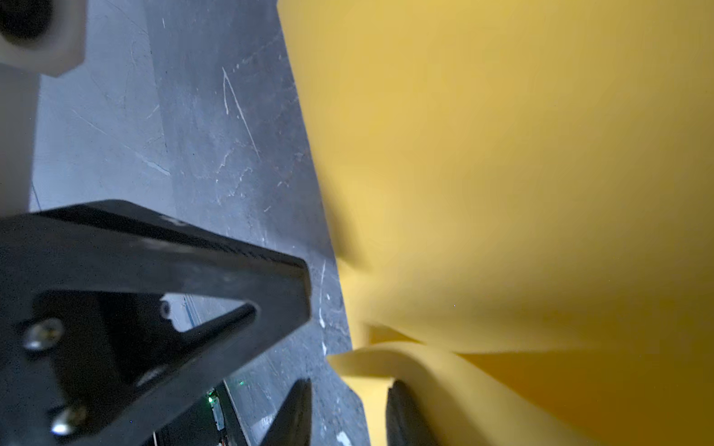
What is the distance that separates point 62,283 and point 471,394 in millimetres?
97

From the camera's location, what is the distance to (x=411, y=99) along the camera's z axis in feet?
0.233

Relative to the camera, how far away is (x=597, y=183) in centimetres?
4.7

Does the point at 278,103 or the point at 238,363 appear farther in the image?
the point at 278,103

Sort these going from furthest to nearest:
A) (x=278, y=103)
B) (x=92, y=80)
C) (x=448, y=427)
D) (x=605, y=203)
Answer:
(x=92, y=80) → (x=278, y=103) → (x=448, y=427) → (x=605, y=203)

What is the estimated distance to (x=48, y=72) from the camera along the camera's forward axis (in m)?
0.085

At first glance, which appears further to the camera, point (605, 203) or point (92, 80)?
point (92, 80)

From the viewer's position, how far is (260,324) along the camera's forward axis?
0.089 metres

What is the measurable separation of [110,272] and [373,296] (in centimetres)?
7.0

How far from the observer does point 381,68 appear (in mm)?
77

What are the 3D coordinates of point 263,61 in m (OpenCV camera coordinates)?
(-0.042, -0.067, 0.133)

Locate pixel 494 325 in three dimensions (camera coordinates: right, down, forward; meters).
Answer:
(0.029, 0.020, 0.065)

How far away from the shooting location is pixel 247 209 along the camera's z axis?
0.188 metres

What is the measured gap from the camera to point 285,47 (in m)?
0.115

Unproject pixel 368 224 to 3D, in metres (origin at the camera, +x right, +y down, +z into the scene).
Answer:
(0.003, 0.001, 0.094)

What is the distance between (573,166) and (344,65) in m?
0.064

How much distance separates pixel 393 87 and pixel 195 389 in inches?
3.70

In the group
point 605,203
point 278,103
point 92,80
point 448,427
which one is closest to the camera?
point 605,203

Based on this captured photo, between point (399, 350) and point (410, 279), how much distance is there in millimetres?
20

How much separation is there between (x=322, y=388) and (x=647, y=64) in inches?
5.82

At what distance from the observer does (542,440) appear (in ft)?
0.190

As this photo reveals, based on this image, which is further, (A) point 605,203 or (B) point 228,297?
(B) point 228,297

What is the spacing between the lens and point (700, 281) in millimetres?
40
